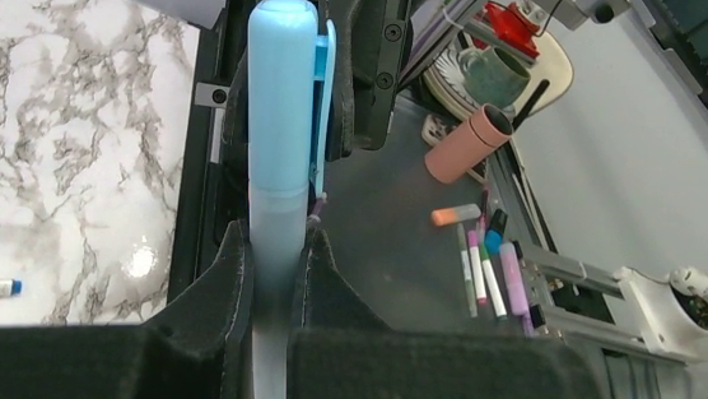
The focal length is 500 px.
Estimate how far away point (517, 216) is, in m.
0.888
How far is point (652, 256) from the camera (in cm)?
202.2
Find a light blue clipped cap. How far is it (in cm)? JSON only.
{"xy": [284, 91], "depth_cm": 10.3}
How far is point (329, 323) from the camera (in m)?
0.077
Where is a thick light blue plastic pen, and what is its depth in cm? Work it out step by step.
Location: (278, 212)
Endpoints: (248, 205), (307, 205)
Size in the image = 307 - 248 = 59 px
True size ≈ 1.4 cm
Depth = focal length * true size / size in the image = 500 * 1.4 / 59 = 11.9 cm
